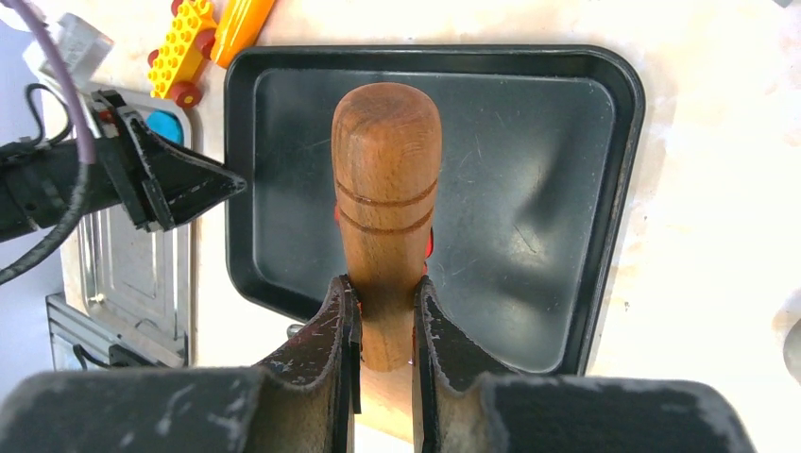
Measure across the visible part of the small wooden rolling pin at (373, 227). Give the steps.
True size ≈ 2.5 cm
Opposite edges: (340, 227), (430, 227)
Apparent size = 430 − 340 = 90 px
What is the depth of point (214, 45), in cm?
37.3
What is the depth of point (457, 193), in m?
0.310
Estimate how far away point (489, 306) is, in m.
0.313
